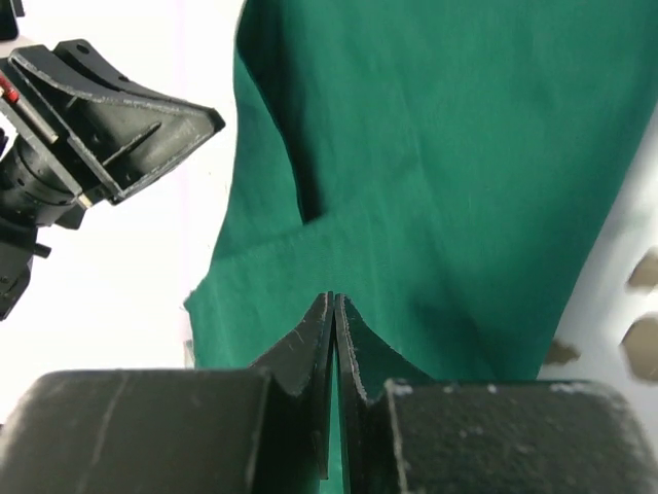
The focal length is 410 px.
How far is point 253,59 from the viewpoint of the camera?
287mm

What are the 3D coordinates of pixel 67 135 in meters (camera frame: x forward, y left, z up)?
(0.247, 0.167, 0.073)

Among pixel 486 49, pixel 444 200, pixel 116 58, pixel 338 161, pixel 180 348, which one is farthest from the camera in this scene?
pixel 180 348

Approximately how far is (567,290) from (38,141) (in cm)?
29.4

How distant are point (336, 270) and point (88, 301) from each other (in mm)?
656

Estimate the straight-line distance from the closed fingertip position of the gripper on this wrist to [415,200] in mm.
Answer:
63

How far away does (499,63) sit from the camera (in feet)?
0.44

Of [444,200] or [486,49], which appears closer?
[486,49]

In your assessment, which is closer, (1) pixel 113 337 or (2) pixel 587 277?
(2) pixel 587 277

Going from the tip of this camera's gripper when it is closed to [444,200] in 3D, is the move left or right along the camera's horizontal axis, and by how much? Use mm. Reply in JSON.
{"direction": "right", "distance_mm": 44}

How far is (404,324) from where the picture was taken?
186 mm

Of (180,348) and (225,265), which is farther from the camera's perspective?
(180,348)

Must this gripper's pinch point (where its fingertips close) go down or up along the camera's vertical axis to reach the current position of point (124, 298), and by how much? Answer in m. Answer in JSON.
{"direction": "down", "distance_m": 0.066}

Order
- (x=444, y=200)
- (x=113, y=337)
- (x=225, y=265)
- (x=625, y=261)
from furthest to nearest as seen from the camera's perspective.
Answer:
(x=113, y=337) > (x=225, y=265) > (x=444, y=200) > (x=625, y=261)

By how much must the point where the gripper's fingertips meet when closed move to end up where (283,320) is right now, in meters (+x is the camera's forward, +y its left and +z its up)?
(0.088, 0.030, -0.021)

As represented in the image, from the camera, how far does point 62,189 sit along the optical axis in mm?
286

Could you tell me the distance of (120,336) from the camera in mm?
776

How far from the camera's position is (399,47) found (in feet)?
0.58

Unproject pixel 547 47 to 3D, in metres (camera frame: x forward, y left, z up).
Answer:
(0.120, -0.063, 0.061)

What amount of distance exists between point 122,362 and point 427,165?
2.725 ft

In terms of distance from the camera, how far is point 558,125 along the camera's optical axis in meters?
0.12

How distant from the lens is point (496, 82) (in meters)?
0.14

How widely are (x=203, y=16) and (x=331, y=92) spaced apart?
0.35 metres

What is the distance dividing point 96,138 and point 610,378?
0.954 feet

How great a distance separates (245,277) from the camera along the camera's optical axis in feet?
0.85

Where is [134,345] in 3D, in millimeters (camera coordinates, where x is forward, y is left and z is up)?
(801, 405, -183)

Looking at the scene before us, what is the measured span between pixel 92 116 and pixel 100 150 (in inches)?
0.83
